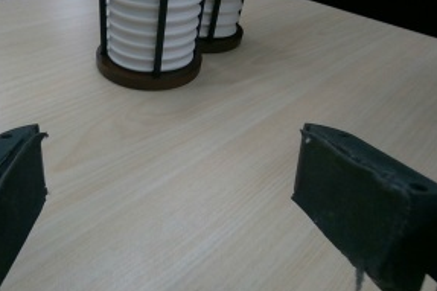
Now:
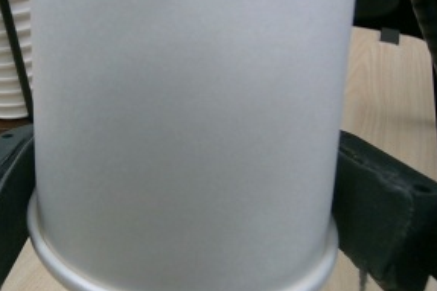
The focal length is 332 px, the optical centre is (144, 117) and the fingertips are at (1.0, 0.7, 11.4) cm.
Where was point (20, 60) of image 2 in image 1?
[163, 18]
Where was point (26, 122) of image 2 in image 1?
[149, 77]
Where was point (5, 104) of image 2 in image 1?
[136, 56]
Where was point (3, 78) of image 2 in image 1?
[143, 32]
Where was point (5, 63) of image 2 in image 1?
[149, 18]
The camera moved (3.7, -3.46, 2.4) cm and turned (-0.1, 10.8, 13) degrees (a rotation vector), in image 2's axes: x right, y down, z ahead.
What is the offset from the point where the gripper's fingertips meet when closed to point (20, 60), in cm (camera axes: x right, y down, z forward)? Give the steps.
Same point in image 1: (163, 18)
Lens distortion: small
With the camera's turn undone = (163, 18) rotated by (0.1, -10.8, -13) degrees = (77, 21)
Shift in x = 77 - 20 = 57 px
Pixels from centre = 77 - 144 = -67 px
Depth = (focal length · move right - pixels from centre · move ahead) / shift = (332 · 3.7 - (-67) · 2.4) / 57 = (1228.4 - (-160.8)) / 57 = 1389.2 / 57 = 24.4 cm
Right of the camera = (x - centre x) · depth / focal length = (20 - 144) · 24.4 / 332 = -9.1 cm
Down from the camera = (y - centre y) · depth / focal length = (60 - 117) · 24.4 / 332 = -4.2 cm
From the fingertips = (right, down, depth) - fingertips = (-9.1, -4.2, 24.4) - (1.0, 0.7, 11.4) = (-10.1, -4.9, 13.0) cm
Between the fingers? no
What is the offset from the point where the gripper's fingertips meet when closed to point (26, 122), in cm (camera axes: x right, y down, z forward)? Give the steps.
Same point in image 1: (149, 77)
Lens distortion: small
With the camera's turn undone = (149, 77) rotated by (0.1, -10.8, -13) degrees = (77, 83)
Shift in x = 77 - 26 = 51 px
Pixels from centre = 77 - 144 = -67 px
Depth = (focal length · move right - pixels from centre · move ahead) / shift = (332 · 3.7 - (-67) · 2.4) / 51 = (1228.4 - (-160.8)) / 51 = 1389.2 / 51 = 27.2 cm
Right of the camera = (x - centre x) · depth / focal length = (26 - 144) · 27.2 / 332 = -9.7 cm
Down from the camera = (y - centre y) · depth / focal length = (122 - 117) · 27.2 / 332 = 0.4 cm
From the fingertips = (right, down, depth) - fingertips = (-9.7, 0.4, 27.2) - (1.0, 0.7, 11.4) = (-10.7, -0.3, 15.8) cm
Between the fingers? no
